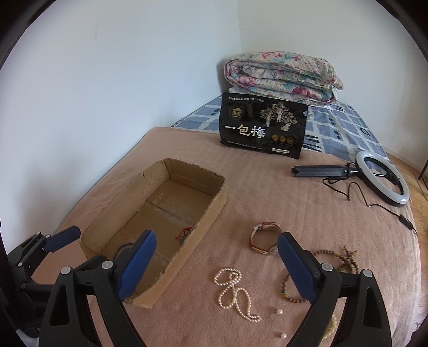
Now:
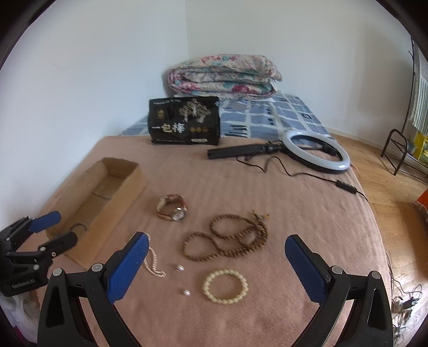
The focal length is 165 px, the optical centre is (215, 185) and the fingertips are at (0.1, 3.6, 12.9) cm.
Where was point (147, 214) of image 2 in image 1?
[234, 243]
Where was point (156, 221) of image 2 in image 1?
[247, 254]
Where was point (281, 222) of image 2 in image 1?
[364, 259]
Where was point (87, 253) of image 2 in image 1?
[155, 293]
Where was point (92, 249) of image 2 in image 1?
[161, 288]
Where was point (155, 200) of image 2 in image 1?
[241, 224]
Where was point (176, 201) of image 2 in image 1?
[270, 230]
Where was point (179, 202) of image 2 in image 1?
[274, 231]
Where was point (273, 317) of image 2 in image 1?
out of view
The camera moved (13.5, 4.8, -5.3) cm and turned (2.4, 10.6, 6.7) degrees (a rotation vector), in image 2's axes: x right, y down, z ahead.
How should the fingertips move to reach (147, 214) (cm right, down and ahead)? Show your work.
In image 1: (234, 243)
Lens distortion: too large to triangulate
Depth ~ 31.7 cm
Right of the camera ~ -14.0 cm
Down from the camera ~ 6.0 cm
From the fingertips = (right, down, depth) - fingertips = (-14.0, 6.0, 31.7) - (0.1, 3.6, 12.9) = (-14.1, 2.4, 18.8) cm
Between the fingers? no
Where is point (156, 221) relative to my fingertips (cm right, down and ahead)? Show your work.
In image 1: (247, 254)
Lens distortion: too large to triangulate
Depth ~ 30.3 cm
Right of the camera ~ -11.6 cm
Down from the camera ~ 7.2 cm
From the fingertips = (right, down, depth) - fingertips = (-11.6, 7.2, 30.3) - (0.1, 3.6, 12.9) = (-11.7, 3.6, 17.4) cm
Between the fingers? no
